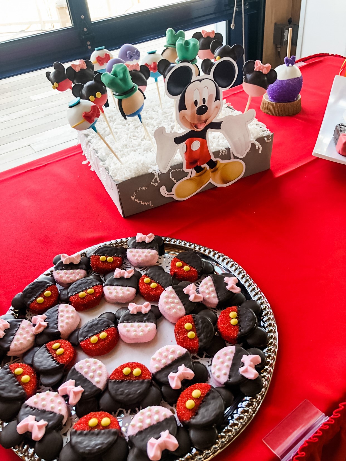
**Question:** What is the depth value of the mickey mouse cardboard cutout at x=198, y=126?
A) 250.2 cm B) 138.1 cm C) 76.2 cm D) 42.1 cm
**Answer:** C) 76.2 cm

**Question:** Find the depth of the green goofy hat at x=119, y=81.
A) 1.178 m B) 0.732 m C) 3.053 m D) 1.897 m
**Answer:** B) 0.732 m

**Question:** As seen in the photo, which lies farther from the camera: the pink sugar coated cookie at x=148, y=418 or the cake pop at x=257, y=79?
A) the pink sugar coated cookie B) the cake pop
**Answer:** B) the cake pop

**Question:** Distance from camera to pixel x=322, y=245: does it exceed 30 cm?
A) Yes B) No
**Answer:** A) Yes

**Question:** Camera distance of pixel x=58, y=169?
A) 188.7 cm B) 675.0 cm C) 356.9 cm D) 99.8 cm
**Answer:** D) 99.8 cm

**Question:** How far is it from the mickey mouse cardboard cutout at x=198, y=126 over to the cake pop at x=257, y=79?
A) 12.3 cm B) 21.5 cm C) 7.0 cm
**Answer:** A) 12.3 cm

